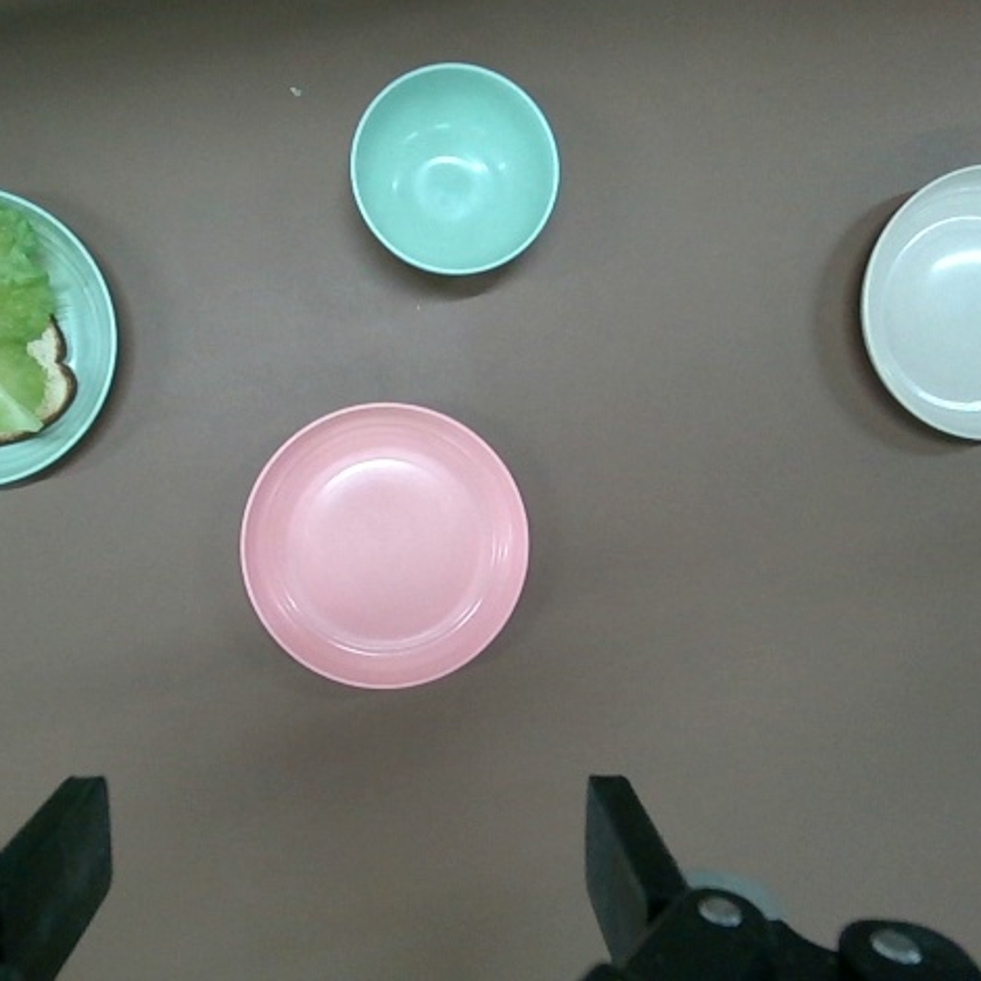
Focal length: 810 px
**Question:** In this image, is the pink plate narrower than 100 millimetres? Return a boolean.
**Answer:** False

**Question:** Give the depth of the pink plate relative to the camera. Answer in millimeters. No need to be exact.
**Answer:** It's about 571 millimetres away.

